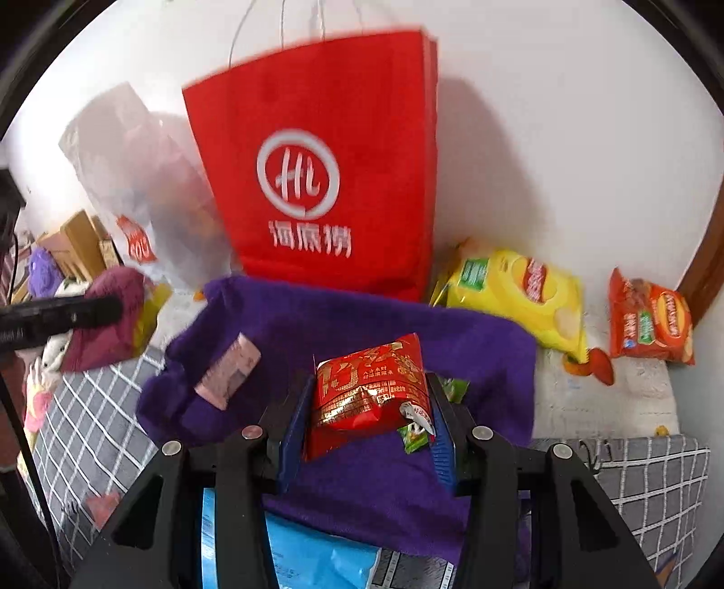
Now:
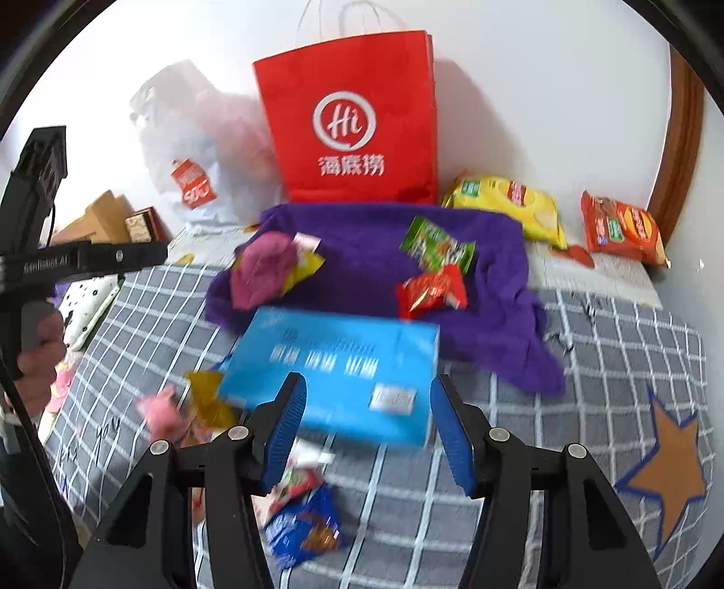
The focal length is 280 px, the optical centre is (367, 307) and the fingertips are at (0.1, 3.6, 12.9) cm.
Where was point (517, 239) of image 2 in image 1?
[527, 366]
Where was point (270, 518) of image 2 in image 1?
out of view
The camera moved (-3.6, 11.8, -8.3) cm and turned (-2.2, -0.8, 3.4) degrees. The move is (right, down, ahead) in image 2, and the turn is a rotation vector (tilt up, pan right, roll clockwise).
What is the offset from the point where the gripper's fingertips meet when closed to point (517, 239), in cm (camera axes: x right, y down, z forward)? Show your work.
Match in image 1: (527, 366)
Lens distortion: too large to triangulate
Depth by eye: about 28.6 cm
Right of the camera: about 17.5 cm
Down from the camera: about -7.9 cm
From the fingertips = (right, down, depth) - fingertips = (17.5, -7.9, 28.6) - (0.1, 3.6, 12.9) = (17.4, -11.5, 15.7) cm
Between the fingers? no
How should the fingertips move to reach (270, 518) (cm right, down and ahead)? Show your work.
Match in image 1: out of view, so can't triangulate
Depth by eye: about 14.9 cm
Right of the camera: about -6.9 cm
Down from the camera: about 15.2 cm
From the fingertips = (right, down, depth) - fingertips = (-6.9, 15.2, 14.9) - (0.1, 3.6, 12.9) = (-7.0, 11.6, 2.0) cm
Between the fingers? no
